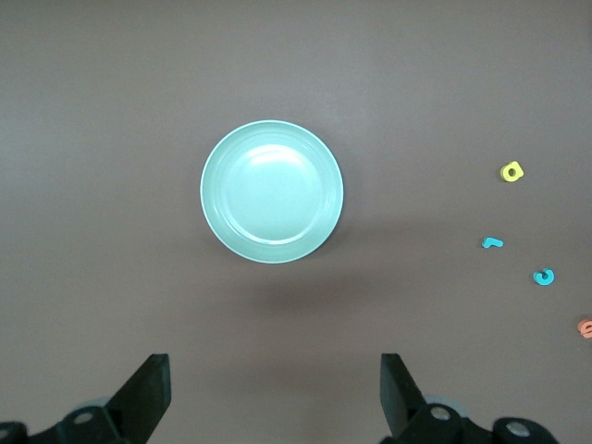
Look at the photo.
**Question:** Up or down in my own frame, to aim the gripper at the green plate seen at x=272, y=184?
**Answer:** up

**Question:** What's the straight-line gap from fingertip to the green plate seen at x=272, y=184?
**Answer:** approx. 370 mm

